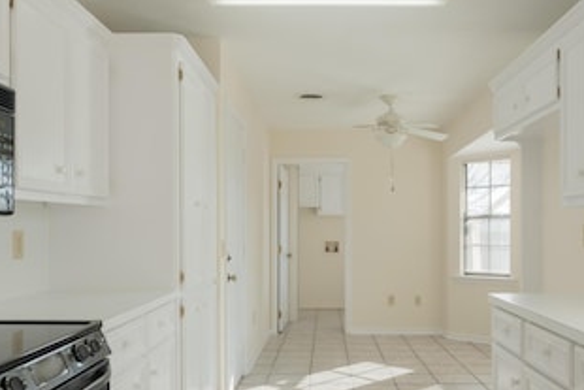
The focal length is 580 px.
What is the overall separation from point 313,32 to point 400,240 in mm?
3639

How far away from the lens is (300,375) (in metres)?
4.83

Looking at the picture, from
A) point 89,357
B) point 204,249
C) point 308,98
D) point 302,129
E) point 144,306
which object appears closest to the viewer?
point 89,357

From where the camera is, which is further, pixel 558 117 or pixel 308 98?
pixel 308 98

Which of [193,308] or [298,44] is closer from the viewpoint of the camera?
[193,308]

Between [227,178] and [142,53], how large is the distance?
1426 millimetres

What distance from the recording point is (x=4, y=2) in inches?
80.8

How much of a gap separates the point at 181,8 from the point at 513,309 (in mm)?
2468

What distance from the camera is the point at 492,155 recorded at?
6.18 metres

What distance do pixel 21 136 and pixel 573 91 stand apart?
2.14 metres

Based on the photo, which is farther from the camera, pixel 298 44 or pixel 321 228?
pixel 321 228

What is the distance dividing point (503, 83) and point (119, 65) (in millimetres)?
2016

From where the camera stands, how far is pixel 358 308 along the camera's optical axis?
22.3 feet

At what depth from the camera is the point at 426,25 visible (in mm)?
3625

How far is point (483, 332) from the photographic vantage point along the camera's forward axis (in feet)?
19.9

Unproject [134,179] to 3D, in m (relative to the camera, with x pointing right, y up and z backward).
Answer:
(-0.77, 0.06, -2.90)

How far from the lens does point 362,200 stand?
6875 millimetres

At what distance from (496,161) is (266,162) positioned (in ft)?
8.30

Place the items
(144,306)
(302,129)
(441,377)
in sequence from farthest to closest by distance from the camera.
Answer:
(302,129) > (441,377) > (144,306)

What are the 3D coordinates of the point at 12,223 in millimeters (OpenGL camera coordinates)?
(-1209, -132, -2566)

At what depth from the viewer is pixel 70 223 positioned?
9.46 feet

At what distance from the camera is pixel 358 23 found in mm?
3614

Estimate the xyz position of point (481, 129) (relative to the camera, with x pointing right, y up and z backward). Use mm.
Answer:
(1771, 600, -5347)
